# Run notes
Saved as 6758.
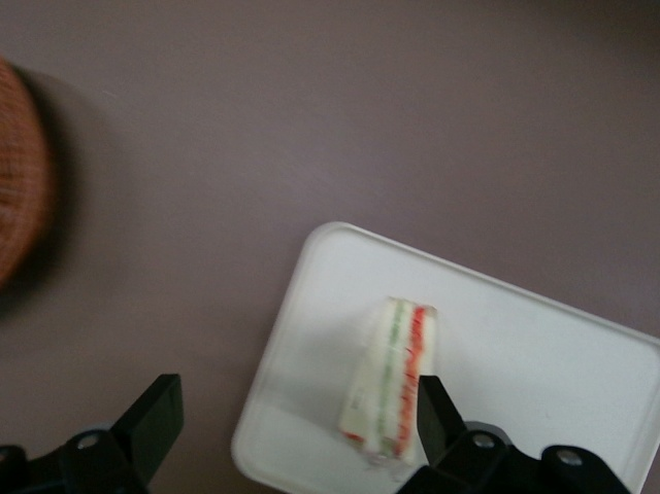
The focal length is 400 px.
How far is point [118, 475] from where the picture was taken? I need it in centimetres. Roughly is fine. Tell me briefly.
The depth is 9 cm.
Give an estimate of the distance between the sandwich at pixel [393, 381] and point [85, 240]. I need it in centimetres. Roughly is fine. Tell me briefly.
Somewhere around 33 cm.
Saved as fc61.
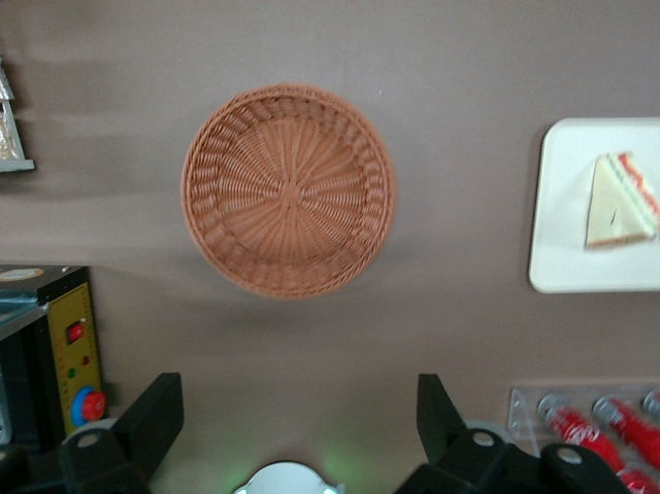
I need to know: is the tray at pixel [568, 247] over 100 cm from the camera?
nope
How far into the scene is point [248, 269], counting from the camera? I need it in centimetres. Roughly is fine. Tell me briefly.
59 cm or so.
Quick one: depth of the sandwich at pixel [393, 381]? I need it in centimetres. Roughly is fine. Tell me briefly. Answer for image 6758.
Around 36 cm.
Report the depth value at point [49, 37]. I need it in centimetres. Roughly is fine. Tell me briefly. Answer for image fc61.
54 cm from the camera.
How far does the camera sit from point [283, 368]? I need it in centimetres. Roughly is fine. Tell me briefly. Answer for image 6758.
I'd estimate 39 cm.
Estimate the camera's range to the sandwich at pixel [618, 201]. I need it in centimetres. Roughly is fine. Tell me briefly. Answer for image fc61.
About 61 cm.
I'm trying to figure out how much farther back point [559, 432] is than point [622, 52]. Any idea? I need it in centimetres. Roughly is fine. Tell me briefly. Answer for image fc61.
10 cm farther.
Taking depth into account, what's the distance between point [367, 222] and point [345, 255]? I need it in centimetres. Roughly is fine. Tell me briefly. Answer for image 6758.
About 4 cm, straight-line.
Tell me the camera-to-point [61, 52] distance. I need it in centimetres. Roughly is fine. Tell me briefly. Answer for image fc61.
55 cm, roughly.
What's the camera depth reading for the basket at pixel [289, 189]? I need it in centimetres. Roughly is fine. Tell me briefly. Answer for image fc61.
Around 59 cm.
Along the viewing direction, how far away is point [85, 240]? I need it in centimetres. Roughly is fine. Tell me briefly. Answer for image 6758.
40 cm.
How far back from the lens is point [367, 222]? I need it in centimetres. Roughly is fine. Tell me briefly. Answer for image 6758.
Point [367, 222] sits about 39 cm away.
